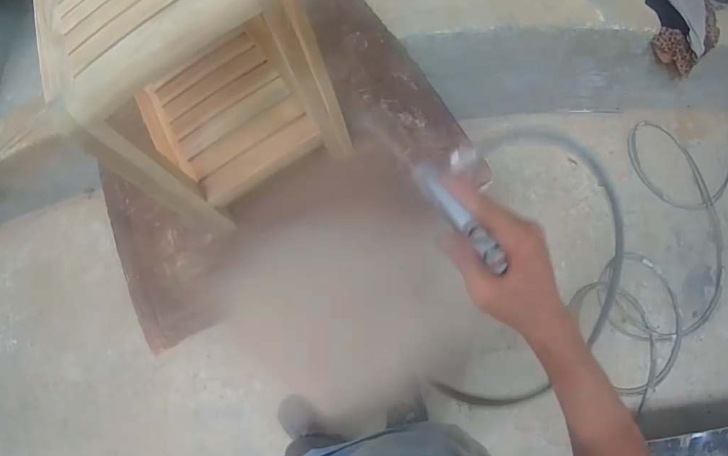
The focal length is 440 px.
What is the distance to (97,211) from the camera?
4.975 ft

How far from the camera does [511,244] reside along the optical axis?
324 millimetres

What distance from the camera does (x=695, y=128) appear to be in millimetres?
1480

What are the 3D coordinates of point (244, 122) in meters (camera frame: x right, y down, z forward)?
(-0.202, -0.189, 0.738)

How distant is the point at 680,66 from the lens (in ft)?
3.885

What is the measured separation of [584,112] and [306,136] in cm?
133.4

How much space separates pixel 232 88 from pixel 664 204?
149.7 cm

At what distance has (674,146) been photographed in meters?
1.466

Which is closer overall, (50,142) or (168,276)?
(168,276)

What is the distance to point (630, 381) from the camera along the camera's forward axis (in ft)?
3.894

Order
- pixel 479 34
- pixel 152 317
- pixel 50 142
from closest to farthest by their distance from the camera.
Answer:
pixel 152 317
pixel 479 34
pixel 50 142

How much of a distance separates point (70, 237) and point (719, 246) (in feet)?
8.542

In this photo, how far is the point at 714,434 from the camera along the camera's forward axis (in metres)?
0.872

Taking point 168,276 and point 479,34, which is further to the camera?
point 479,34

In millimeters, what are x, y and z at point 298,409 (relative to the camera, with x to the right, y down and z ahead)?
(-201, 567, 1292)

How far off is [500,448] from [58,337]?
1.763m

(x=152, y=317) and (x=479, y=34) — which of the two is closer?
(x=152, y=317)

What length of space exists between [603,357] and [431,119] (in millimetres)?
993

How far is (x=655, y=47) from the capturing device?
45.12 inches

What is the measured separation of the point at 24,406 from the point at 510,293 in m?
2.124

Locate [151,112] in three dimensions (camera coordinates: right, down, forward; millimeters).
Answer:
(-401, -237, 767)

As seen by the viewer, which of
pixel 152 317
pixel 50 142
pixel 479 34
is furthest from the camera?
pixel 50 142

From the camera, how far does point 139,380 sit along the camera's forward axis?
1393mm
